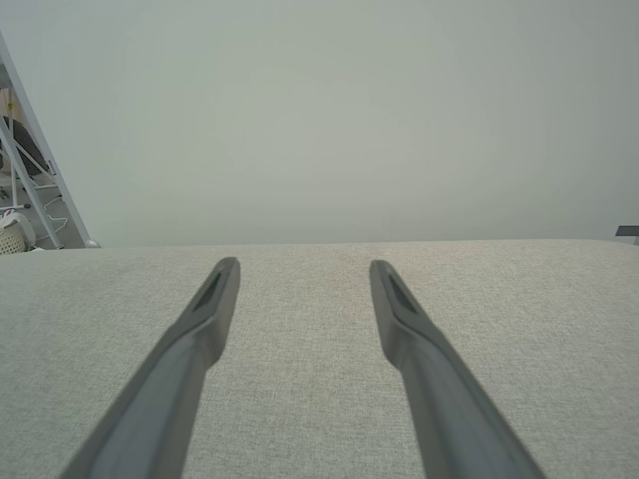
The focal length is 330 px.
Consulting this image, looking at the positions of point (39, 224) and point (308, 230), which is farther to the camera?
point (39, 224)

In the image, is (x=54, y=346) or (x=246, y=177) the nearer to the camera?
(x=54, y=346)

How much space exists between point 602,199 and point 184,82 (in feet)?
2.25

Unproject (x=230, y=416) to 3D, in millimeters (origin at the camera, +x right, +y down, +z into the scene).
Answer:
(-59, 119, 215)

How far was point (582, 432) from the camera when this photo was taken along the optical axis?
0.20m

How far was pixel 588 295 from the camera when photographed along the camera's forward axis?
0.31 m

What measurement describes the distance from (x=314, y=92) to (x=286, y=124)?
6.4 cm

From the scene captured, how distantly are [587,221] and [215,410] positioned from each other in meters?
0.63

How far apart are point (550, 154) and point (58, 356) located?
2.169 ft

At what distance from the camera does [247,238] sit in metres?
0.61

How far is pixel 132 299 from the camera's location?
0.33 meters

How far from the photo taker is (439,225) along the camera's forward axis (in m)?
0.57

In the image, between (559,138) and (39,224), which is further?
(39,224)

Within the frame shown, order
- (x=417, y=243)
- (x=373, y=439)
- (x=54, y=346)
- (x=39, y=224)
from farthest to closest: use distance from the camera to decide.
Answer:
(x=39, y=224) > (x=417, y=243) > (x=54, y=346) > (x=373, y=439)

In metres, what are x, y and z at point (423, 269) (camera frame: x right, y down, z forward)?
(0.109, 0.032, 0.356)

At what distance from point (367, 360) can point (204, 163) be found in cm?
44.0

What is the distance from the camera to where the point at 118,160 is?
21.99 inches

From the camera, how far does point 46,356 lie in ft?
0.87

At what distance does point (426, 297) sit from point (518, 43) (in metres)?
0.37

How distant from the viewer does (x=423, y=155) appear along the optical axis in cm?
51.5

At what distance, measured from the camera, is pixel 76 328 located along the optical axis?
294mm

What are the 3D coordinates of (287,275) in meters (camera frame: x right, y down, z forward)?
(-0.035, 0.039, 0.354)

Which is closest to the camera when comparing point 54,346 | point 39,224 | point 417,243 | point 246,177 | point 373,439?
point 373,439
